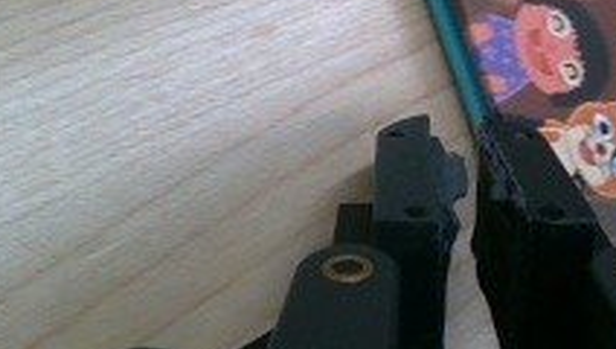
depth to point <414, 301> ... 3 inches
point <576, 138> camera range ... 4 inches
estimated depth of point <213, 347> ... 4 inches
point <594, 30> range from camera ... 5 inches
point <486, 59> camera depth ... 4 inches
